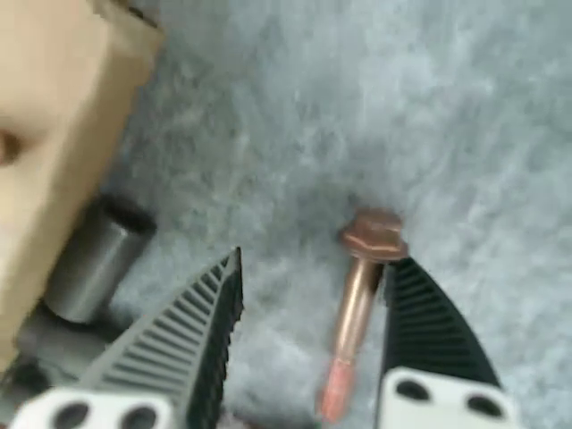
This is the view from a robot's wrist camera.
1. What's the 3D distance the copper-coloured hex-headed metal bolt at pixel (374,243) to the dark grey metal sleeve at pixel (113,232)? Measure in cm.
I'd say 7.9 cm.
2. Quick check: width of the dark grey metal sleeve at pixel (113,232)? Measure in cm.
Somewhere near 2.0 cm.
